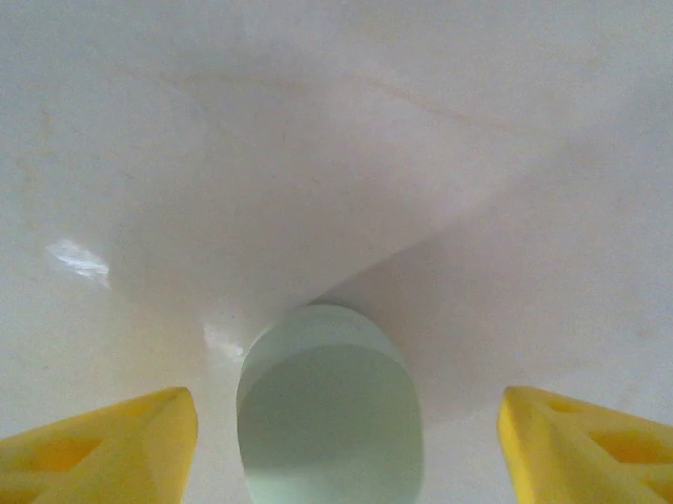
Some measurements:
### i need the depth for point (x=273, y=95)
(Unit: inches)
3.4in

### Give the depth of point (x=628, y=56) relative to the camera. (Unit: inches)
3.8in

### If I'm looking through this camera, how far away is point (x=392, y=448) in inches?
3.5in

### From the camera's point of view, is point (x=284, y=483) more than 1.6in away? Write 1 for yes and 0 for no.
1

### depth from camera for point (x=299, y=450)
(Unit: inches)
3.3in

### What depth does the camera see point (x=242, y=233) at in inches?
3.7in

